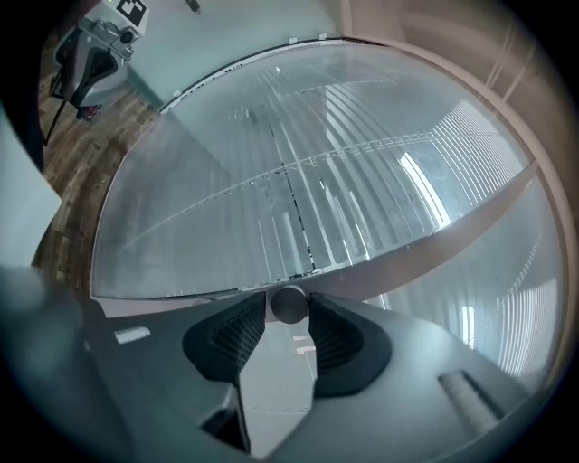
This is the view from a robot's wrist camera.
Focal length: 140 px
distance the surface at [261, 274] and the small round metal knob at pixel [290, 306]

72 mm

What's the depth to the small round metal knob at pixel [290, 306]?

97 mm

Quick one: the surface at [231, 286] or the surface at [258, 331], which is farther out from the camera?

the surface at [231, 286]

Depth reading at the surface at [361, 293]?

113 mm

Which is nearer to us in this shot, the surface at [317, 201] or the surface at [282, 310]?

the surface at [282, 310]

